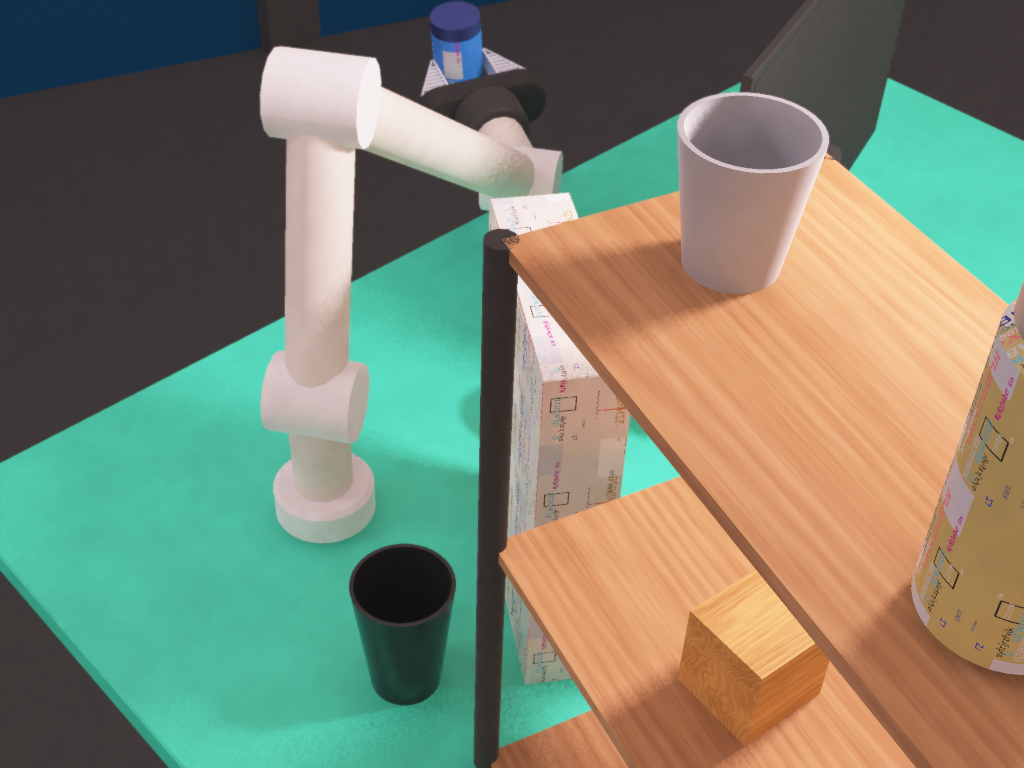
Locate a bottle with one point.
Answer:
(457, 41)

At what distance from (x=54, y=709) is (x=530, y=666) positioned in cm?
132.2

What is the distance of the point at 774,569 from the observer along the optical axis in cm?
53.6

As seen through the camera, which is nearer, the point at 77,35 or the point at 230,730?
the point at 230,730

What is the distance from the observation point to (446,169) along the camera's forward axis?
3.763 feet

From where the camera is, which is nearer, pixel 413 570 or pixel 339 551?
pixel 413 570

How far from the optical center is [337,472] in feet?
3.686

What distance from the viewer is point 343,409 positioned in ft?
3.475

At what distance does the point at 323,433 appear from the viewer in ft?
3.529

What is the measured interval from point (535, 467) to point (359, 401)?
0.774 feet

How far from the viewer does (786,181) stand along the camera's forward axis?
612 millimetres

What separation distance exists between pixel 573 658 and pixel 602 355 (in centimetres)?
22.9

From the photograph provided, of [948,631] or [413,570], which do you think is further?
[413,570]

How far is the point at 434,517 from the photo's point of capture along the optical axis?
117.8 centimetres

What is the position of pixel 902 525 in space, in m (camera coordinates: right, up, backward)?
(0.157, -0.057, -0.555)

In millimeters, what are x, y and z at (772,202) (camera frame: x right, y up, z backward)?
(117, 81, -620)

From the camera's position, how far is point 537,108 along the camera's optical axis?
4.626ft

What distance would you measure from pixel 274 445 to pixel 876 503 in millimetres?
764
